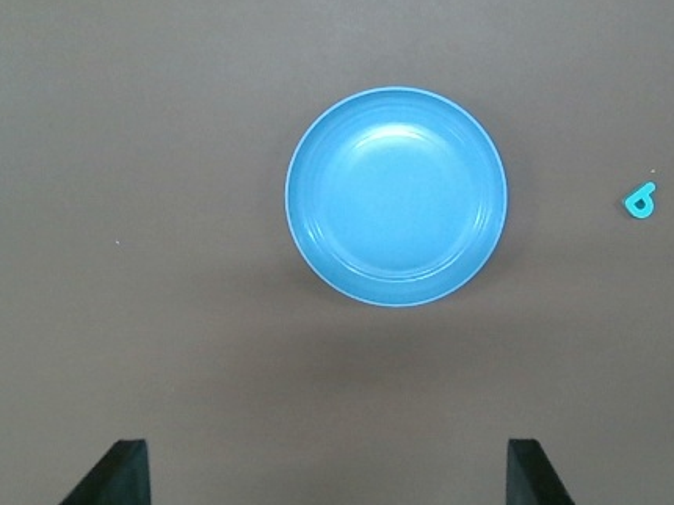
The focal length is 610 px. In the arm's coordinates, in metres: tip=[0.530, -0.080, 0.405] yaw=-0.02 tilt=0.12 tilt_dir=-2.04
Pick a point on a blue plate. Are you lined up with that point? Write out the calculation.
Blue plate: pixel (395, 198)
Going straight down, the gripper lands at: (379, 205)
Offset right in the image ≈ 0.014 m
Offset up in the image ≈ 0.006 m
Image right, in the arm's axes = (cos(yaw), sin(yaw)) = (cos(-0.02), sin(-0.02)) = (1.000, -0.020)
Image up, in the arm's axes = (-sin(yaw), cos(yaw)) = (0.020, 1.000)
Move = offset right · image right + offset up · image up = 0.014 · (1.000, -0.020) + 0.006 · (0.020, 1.000) = (0.014, 0.006) m
Goal = tip + move = (0.530, -0.080) + (0.014, 0.006) = (0.544, -0.074) m
Distance to move = √(0.014² + 0.006²) = 0.015 m
Lined up (within 0.02 m)? 0.015 < 0.02, so yes
